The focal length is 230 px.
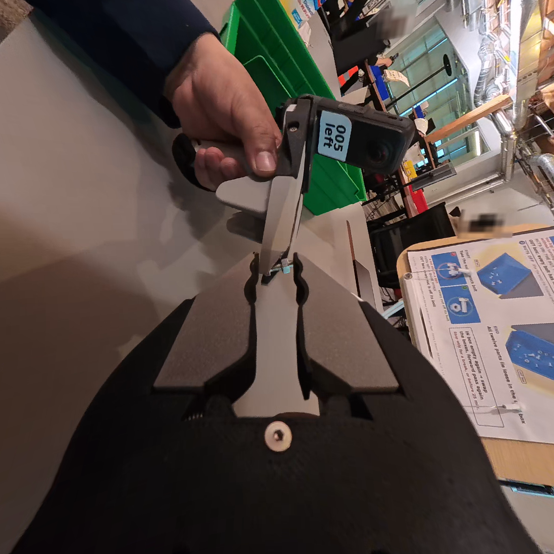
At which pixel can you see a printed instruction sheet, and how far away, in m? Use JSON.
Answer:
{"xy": [479, 329], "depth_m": 0.340}

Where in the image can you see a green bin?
[282, 97]

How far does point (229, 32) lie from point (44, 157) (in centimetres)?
28.7

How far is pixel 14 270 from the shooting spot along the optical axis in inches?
5.34

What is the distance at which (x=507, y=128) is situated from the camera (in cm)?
481.5

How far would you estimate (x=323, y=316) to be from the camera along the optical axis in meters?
0.087

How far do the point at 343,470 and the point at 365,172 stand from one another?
10.080 ft

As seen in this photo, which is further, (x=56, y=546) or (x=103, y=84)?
(x=103, y=84)

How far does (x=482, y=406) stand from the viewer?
0.303 meters

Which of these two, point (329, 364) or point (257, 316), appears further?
point (257, 316)

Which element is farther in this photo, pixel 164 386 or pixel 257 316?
pixel 257 316

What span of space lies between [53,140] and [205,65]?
125mm

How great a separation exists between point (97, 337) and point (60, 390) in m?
0.033

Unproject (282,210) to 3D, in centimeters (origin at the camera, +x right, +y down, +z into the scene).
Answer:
(0.3, -4.2, 14.7)

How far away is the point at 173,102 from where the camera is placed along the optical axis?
0.199 metres

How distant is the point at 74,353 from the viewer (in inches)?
5.73

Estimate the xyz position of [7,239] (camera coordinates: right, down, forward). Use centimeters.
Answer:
(-15.9, -2.2, 13.7)

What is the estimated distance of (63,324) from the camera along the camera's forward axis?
0.475 feet

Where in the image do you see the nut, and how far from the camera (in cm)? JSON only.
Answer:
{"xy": [286, 271], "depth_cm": 15.7}

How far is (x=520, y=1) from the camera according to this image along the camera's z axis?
3.259 m
